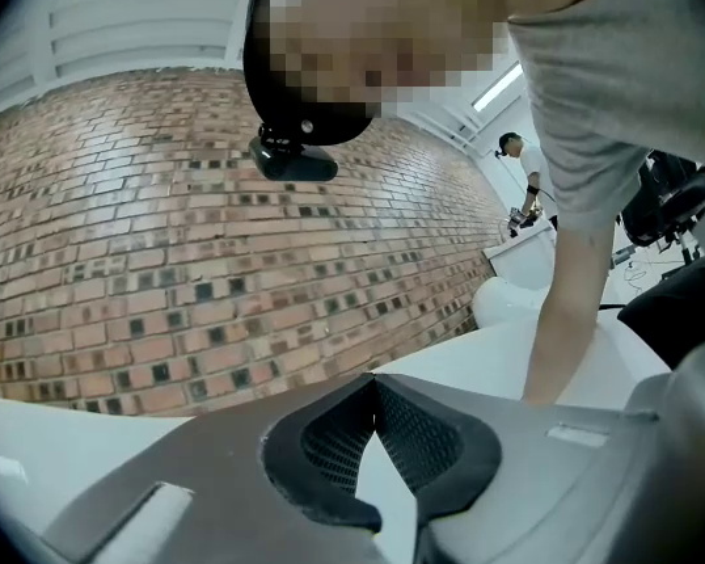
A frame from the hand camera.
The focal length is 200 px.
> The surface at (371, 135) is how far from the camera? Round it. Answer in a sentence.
From where the picture was taken, the surface at (371, 135) is about 1.2 m away.
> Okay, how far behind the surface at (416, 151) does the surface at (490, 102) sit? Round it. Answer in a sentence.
Taking the surface at (416, 151) as the reference, the surface at (490, 102) is farther away by 0.4 m.
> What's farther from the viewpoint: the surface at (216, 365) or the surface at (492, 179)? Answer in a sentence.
In terms of distance to the camera, between the surface at (216, 365) and the surface at (492, 179) the larger belongs to the surface at (492, 179).
